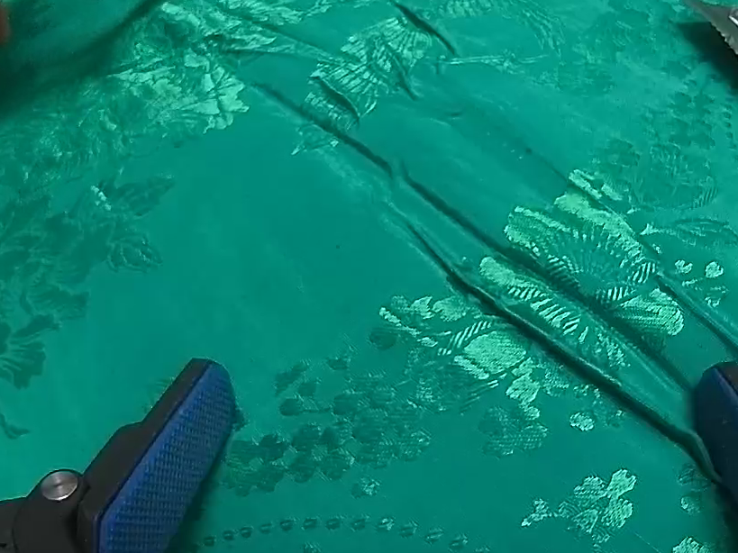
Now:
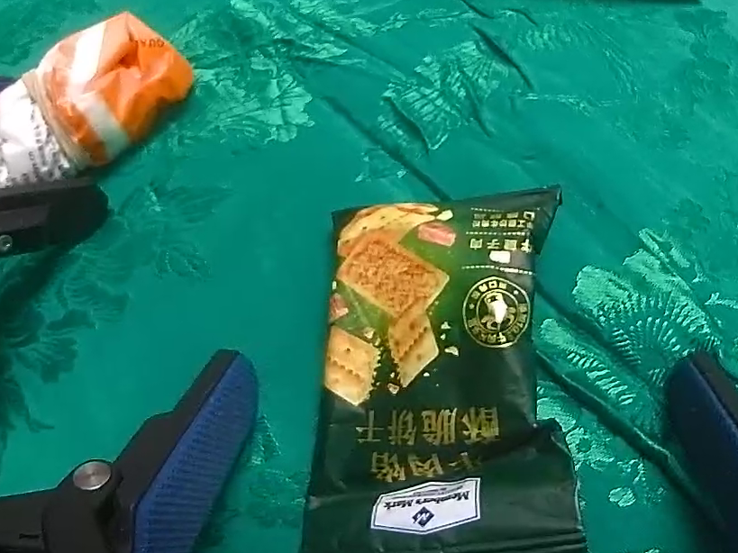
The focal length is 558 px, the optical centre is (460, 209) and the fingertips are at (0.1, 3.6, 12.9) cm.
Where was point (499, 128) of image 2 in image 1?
[425, 92]
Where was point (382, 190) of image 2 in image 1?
[317, 159]
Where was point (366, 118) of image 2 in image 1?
[297, 97]
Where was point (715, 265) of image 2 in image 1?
[649, 195]
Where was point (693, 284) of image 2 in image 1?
[627, 215]
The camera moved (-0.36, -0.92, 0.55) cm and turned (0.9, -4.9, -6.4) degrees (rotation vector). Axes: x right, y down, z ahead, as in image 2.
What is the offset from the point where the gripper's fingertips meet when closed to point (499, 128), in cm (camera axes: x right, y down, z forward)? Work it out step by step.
Match in image 1: (425, 92)
Lens distortion: small
With the camera's turn undone = (425, 92) rotated by (-0.9, 4.9, 6.4) degrees = (485, 101)
Shift in y = 101 − 128 = -27 px
Pixels from centre = 101 − 209 = -108 px
Depth = (focal length × move down − pixels from centre × move ahead) ÷ shift = (558 × (-0.92) − (-108) × 0.55) ÷ (-27) = (-513.36 − (-59.4)) ÷ (-27) = -453.96 ÷ (-27) = 16.8 cm
Right of the camera = (x − centre x) × depth ÷ focal length = (499 − 460) × 16.8 ÷ 558 = 1.2 cm
Down from the camera = (y − centre y) × depth ÷ focal length = (128 − 209) × 16.8 ÷ 558 = -2.4 cm
From the fingertips = (right, down, depth) − fingertips = (1.2, -2.4, 16.8) − (0.1, 3.6, 12.9) = (1.1, -6.0, 3.9) cm
Would closing now pinch that exact spot? no
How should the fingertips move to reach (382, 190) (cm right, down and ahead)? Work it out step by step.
Match in image 1: (317, 159)
Lens distortion: small
With the camera's turn undone = (317, 159) rotated by (-0.9, 4.9, 6.4) degrees = (373, 156)
Shift in y = 156 − 190 = -34 px
Pixels from centre = 156 − 209 = -53 px
Depth = (focal length × move down − pixels from centre × move ahead) ÷ shift = (558 × (-0.92) − (-53) × 0.55) ÷ (-34) = (-513.36 − (-29.15)) ÷ (-34) = -484.21 ÷ (-34) = 14.2 cm
Right of the camera = (x − centre x) × depth ÷ focal length = (382 − 460) × 14.2 ÷ 558 = -2.0 cm
Down from the camera = (y − centre y) × depth ÷ focal length = (190 − 209) × 14.2 ÷ 558 = -0.5 cm
From the fingertips = (right, down, depth) − fingertips = (-2.0, -0.5, 14.2) − (0.1, 3.6, 12.9) = (-2.1, -4.1, 1.3) cm
Would closing now pinch that exact spot? no
